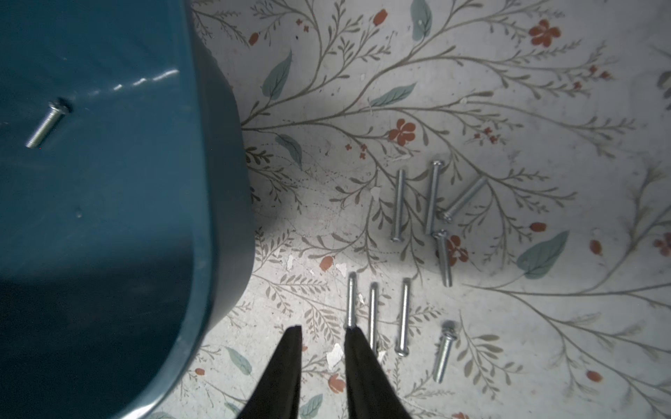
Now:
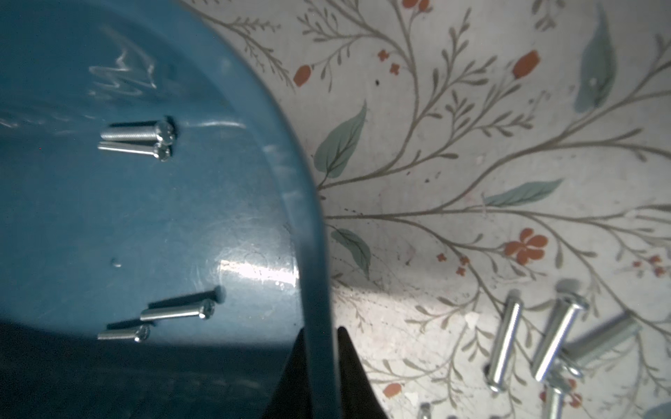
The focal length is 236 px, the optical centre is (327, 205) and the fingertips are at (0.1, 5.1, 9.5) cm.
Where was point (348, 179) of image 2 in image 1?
[283, 99]
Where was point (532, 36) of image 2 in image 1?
[381, 2]
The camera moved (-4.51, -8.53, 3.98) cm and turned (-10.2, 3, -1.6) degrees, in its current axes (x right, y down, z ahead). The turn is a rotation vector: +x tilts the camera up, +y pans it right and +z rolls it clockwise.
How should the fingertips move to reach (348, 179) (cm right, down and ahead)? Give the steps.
Match in image 1: (283, 99)
Lens distortion: small
Corrected for the turn = (283, 99) rotated by (10.2, -3, 1.6) degrees = (269, 40)
Shift in y = 40 - 179 = -139 px
Pixels from centre = 40 - 205 = -165 px
Depth = (focal length · move down - pixels from centre · move ahead) / shift = (236 · (-8.53) - (-165) · 3.98) / (-139) = (-2013.08 - (-656.7)) / (-139) = -1356.38 / (-139) = 9.8 cm
Right of the camera = (x - centre x) · depth / focal length = (348 - 327) · 9.8 / 236 = 0.9 cm
Down from the camera = (y - centre y) · depth / focal length = (179 - 205) · 9.8 / 236 = -1.1 cm
Offset = (right, down, depth) - fingertips = (0.9, -1.1, 9.8) - (0.1, 5.1, 9.5) = (0.8, -6.2, 0.3) cm
Would the fingertips close on that exact spot? no
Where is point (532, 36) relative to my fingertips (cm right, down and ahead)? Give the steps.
Match in image 1: (381, 2)
Lens distortion: small
Corrected for the turn = (381, 2) rotated by (10.2, -3, 1.6) degrees = (385, -80)
Shift in x = 385 - 532 = -147 px
Pixels from centre = 385 - 327 = 58 px
Depth = (focal length · move right - pixels from centre · move ahead) / shift = (236 · (-4.51) - 58 · 3.98) / (-147) = (-1064.36 - 230.84) / (-147) = -1295.2 / (-147) = 8.8 cm
Right of the camera ≈ 7.7 cm
Down from the camera ≈ -5.9 cm
Offset = (right, down, depth) - fingertips = (7.7, -5.9, 8.8) - (0.1, 5.1, 9.5) = (7.6, -11.0, -0.7) cm
Would the fingertips close on that exact spot? no
